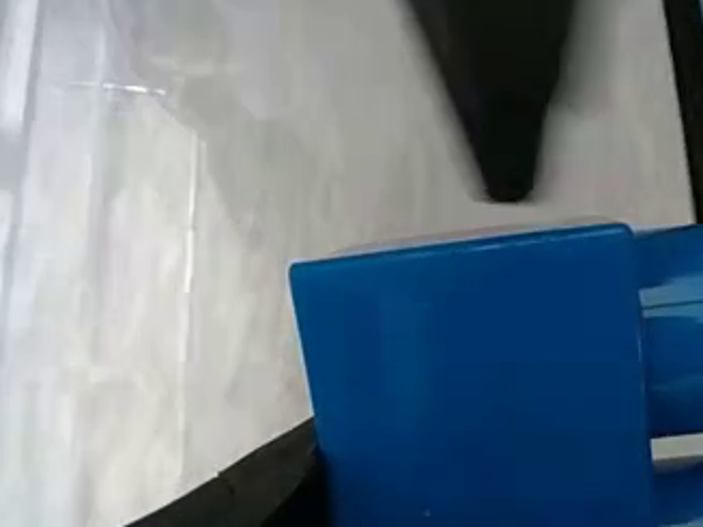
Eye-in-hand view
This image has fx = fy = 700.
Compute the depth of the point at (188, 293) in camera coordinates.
270 millimeters.
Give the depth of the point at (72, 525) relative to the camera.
238 millimeters.
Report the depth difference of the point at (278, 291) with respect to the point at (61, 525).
37 millimeters.
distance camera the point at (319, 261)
84 millimeters.
